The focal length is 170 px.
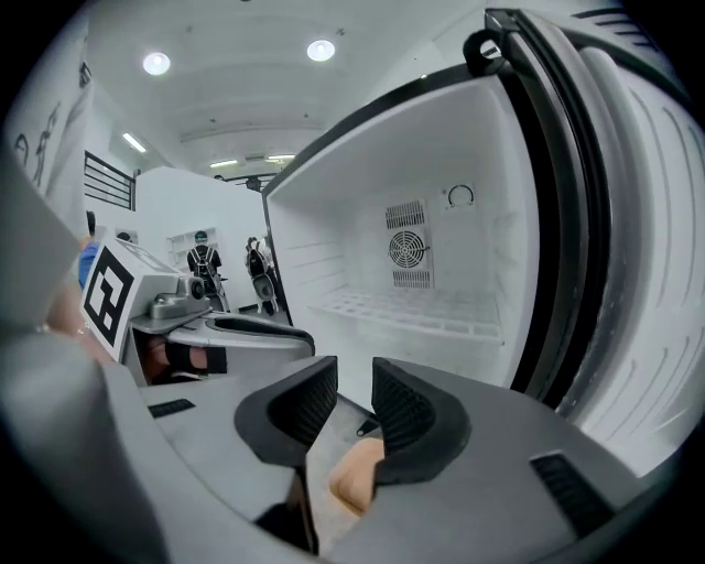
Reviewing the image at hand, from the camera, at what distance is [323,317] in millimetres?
401

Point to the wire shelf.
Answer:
[408, 310]

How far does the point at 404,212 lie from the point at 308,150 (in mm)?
227

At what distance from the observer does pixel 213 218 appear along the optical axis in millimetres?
2733

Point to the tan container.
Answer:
(353, 475)

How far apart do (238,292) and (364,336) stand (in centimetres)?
355.8

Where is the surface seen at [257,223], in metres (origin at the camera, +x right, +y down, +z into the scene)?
(-2.087, -1.226, 3.252)

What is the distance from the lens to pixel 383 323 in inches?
9.14

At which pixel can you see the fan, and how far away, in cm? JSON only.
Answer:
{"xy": [407, 250], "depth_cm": 34.0}

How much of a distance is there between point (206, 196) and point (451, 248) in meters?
4.342

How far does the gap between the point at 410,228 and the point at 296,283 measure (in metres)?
0.268

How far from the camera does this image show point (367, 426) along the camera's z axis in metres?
0.252

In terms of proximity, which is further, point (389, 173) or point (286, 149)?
point (286, 149)

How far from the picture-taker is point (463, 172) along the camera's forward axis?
23.6 cm

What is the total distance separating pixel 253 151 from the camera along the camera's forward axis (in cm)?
411.7

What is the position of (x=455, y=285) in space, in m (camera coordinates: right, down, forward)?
(0.206, 0.013, 0.306)

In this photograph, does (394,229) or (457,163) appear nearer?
(457,163)

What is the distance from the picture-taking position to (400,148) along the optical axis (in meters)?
0.173

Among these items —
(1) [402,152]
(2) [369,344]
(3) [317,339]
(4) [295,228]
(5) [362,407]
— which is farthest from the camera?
(2) [369,344]

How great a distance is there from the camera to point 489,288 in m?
0.256
